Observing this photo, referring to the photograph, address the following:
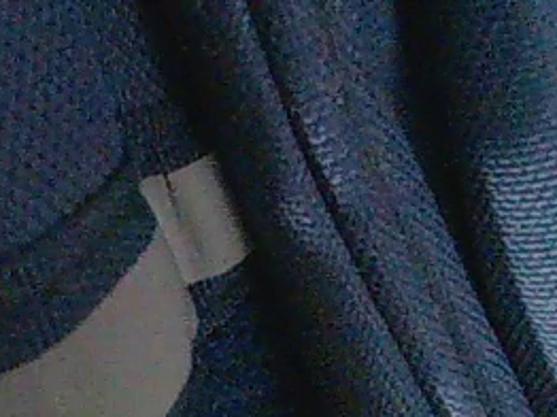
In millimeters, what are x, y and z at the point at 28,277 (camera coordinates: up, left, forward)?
(-5, 20, 64)

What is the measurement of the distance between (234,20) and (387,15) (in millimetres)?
23

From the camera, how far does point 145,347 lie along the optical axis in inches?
2.90

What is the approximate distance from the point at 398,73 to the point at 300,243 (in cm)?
2.4

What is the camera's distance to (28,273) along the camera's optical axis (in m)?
0.06

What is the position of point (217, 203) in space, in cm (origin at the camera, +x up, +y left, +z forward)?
(0.1, 0.7, 8.9)

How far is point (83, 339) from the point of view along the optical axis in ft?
0.22

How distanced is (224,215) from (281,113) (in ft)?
0.04

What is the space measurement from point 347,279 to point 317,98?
2.0 cm

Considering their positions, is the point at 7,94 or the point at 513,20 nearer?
the point at 7,94

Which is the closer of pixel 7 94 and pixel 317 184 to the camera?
pixel 7 94

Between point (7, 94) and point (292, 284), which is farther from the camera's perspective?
point (292, 284)

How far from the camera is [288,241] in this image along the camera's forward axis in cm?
9.0

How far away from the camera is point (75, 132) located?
0.07 m

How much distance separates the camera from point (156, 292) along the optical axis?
75 millimetres

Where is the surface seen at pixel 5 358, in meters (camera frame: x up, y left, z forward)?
(-0.012, 0.022, 0.064)

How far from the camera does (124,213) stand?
2.84 inches

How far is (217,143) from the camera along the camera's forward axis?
8.7 centimetres

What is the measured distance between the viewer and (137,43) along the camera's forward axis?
8.1 centimetres
